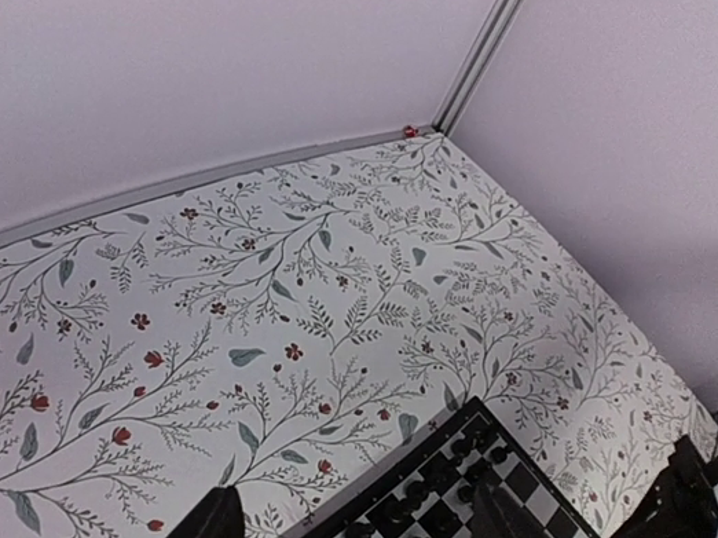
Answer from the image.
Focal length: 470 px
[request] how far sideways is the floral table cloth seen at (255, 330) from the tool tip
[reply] 0.094 m left
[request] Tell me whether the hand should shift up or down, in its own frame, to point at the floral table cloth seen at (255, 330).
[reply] down
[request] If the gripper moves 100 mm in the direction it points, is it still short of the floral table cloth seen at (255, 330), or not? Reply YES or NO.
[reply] YES
